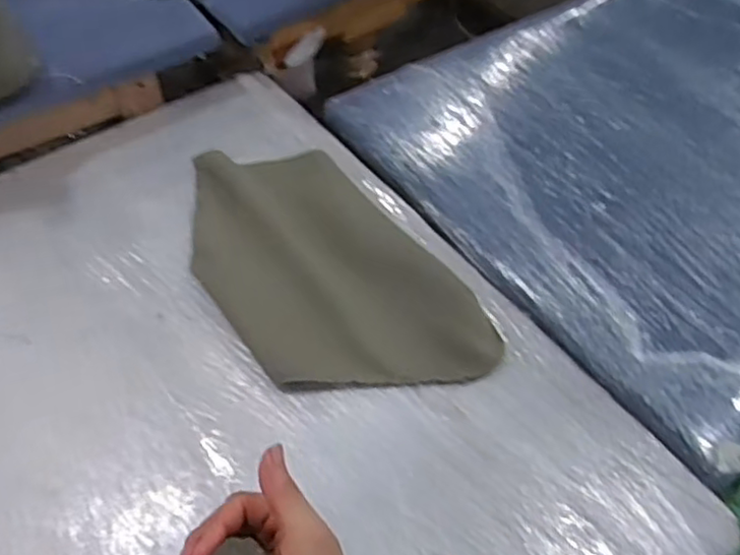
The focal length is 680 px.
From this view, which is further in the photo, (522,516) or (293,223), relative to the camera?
(293,223)

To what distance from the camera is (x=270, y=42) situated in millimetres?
1326

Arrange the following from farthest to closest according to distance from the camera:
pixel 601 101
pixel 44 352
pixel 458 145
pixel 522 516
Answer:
pixel 601 101, pixel 458 145, pixel 44 352, pixel 522 516

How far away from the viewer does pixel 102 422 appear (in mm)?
888

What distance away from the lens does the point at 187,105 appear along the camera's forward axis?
1293 mm

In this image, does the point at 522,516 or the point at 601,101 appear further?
the point at 601,101

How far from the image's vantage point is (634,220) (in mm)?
1104

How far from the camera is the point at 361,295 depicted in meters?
0.981

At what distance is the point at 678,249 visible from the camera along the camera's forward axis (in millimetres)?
1074

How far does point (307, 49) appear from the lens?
1.385 metres

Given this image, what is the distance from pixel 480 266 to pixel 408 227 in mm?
127

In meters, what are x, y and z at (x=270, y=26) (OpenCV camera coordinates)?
(-0.191, -0.479, 1.293)

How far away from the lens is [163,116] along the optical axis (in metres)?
1.270

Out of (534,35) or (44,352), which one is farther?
(534,35)

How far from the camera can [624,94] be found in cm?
139.8

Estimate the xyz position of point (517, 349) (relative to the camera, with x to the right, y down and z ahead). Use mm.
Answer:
(207, 101, 971)

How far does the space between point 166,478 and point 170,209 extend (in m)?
0.457

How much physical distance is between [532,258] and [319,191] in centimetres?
35.3

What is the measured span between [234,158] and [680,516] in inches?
33.31

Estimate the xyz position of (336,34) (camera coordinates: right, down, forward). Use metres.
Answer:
(-0.070, -0.505, 1.412)

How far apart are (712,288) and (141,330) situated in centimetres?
83.6

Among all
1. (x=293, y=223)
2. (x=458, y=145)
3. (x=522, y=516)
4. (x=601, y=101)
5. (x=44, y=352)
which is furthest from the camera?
(x=601, y=101)

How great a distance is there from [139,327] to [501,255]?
1.830 feet
